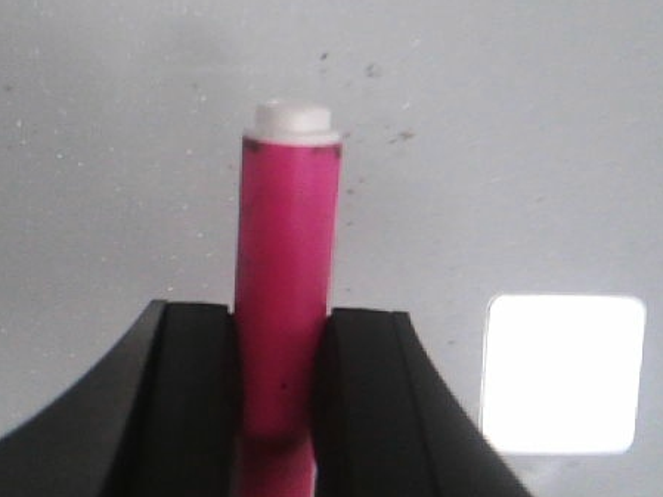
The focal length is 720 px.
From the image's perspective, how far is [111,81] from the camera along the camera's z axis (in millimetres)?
140

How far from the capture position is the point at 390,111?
0.15 m

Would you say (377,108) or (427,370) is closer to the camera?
(427,370)

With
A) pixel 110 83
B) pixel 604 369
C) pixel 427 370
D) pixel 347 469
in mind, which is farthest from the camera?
pixel 604 369

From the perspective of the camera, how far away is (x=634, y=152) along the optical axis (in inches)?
6.06

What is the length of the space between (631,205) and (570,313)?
26 millimetres

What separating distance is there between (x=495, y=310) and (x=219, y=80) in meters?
0.07

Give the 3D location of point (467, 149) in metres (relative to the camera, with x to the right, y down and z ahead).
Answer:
(0.028, -0.020, 0.150)

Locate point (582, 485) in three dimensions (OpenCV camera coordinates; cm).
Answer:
(5.4, 5.2, 16.8)

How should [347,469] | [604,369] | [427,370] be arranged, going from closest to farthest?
[347,469], [427,370], [604,369]

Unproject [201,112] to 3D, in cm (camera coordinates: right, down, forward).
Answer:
(-2.6, -2.7, 14.3)

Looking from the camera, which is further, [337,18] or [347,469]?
[337,18]

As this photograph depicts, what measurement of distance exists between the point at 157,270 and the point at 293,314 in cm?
5.2

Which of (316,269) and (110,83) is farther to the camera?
(110,83)

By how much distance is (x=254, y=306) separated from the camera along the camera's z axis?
108 mm

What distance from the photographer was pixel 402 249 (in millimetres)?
153

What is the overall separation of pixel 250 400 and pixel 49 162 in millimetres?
67

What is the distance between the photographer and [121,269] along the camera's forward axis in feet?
0.49

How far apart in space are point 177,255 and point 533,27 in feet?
0.28

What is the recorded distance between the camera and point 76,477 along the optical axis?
0.07 meters

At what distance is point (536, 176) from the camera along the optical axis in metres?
0.15

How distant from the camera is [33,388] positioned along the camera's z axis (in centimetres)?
15.1
